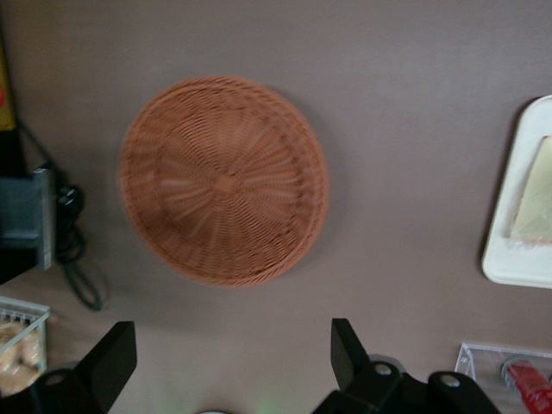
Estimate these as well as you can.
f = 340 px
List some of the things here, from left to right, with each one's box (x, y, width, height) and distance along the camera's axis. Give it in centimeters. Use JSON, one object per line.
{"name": "white plastic basket", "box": [0, 296, 50, 77], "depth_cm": 60.8}
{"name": "bread roll", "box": [20, 329, 23, 38], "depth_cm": 60.8}
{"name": "round wicker basket", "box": [119, 77, 210, 209], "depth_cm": 49.4}
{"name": "clear plastic container", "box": [455, 343, 97, 71], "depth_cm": 54.7}
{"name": "white tray", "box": [482, 96, 70, 192], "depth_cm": 49.1}
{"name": "red can", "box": [501, 356, 51, 58], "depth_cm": 53.0}

